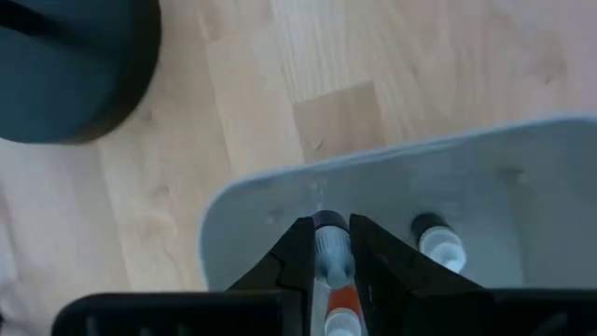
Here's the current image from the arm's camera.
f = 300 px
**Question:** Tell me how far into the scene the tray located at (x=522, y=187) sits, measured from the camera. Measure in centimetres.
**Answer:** 14.8 cm.

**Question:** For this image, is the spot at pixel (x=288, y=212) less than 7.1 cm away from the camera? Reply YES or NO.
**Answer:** NO.

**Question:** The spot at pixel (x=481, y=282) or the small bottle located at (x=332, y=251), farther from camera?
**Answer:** The spot at pixel (x=481, y=282).

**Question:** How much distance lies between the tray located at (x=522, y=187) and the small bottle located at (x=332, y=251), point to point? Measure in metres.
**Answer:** 0.118 m.

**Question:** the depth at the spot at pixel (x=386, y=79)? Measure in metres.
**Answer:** 0.162 m.

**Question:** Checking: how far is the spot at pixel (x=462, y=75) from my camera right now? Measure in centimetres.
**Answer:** 15.4 cm.

